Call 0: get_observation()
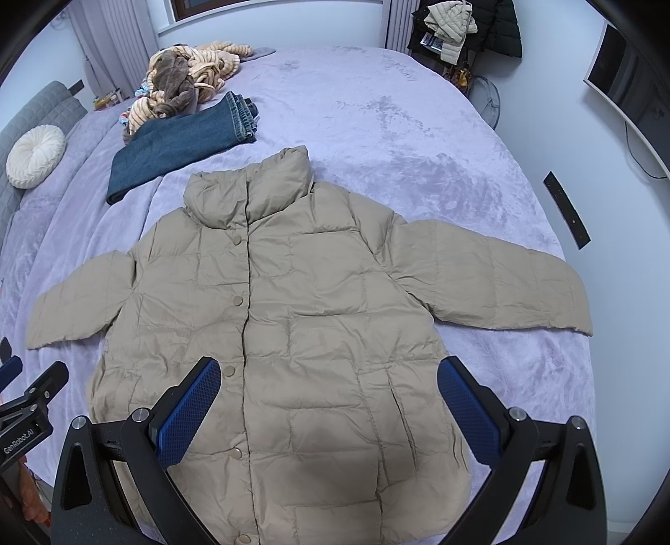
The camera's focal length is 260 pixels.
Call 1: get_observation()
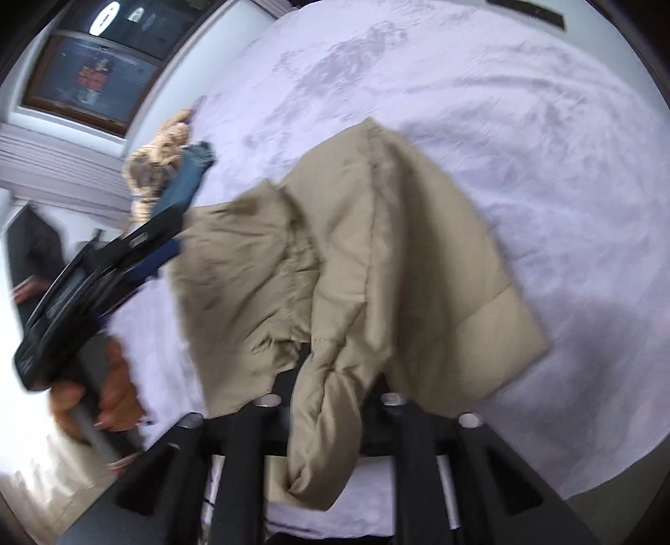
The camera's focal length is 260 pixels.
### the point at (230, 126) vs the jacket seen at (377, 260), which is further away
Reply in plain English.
It's the point at (230, 126).

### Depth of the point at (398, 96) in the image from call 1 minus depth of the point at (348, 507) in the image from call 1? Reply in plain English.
It's 64 millimeters deeper.

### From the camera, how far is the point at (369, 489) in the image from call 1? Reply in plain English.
It's 185 millimeters away.

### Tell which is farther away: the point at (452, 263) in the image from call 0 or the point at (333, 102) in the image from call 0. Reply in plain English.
The point at (333, 102) in the image from call 0, it's more distant.

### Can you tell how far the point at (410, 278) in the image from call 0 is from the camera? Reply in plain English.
The depth is 345 millimeters.

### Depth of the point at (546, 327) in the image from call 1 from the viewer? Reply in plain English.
Its depth is about 134 millimeters.

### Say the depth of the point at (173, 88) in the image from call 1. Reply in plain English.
It's 1192 millimeters away.

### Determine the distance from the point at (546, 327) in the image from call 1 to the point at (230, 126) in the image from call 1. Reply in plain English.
They're about 820 millimeters apart.

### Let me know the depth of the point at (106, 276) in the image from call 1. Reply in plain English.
Estimated at 110 millimeters.

